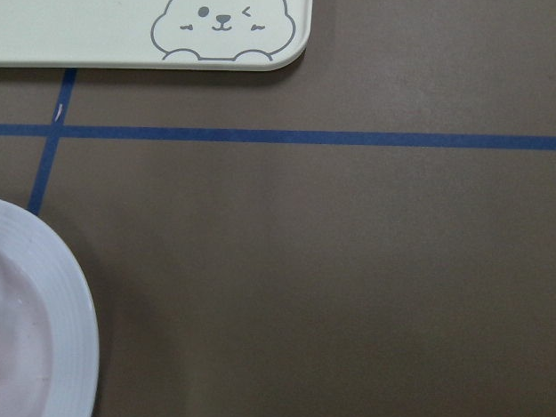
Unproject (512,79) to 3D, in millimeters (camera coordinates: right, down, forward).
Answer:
(166, -91, 289)

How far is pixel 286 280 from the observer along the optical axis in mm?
261

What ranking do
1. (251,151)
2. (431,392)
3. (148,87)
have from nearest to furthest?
(431,392)
(251,151)
(148,87)

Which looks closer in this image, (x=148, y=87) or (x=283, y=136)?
(x=283, y=136)

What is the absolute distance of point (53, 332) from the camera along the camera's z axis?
0.776ft

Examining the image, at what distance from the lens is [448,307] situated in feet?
0.812

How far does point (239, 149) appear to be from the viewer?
0.958 ft

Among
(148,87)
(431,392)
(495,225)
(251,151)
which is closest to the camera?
(431,392)

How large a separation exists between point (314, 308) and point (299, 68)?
17.5 cm

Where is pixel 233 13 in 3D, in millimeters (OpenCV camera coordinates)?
(-36, -156, 328)

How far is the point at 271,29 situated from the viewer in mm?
319

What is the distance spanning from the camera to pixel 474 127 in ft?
0.921

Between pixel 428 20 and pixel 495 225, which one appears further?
pixel 428 20

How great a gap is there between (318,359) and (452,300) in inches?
3.46

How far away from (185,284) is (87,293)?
5.8cm

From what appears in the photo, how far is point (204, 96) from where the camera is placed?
0.308m

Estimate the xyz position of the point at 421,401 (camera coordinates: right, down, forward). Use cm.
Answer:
(8.1, 11.0, 23.4)

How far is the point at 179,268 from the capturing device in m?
0.270

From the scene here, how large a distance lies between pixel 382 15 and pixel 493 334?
0.787 ft

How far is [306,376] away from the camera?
0.798ft

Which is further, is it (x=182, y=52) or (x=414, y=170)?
(x=182, y=52)

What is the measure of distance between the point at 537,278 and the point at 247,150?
7.94 inches

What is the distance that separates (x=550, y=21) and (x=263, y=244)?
0.267 m
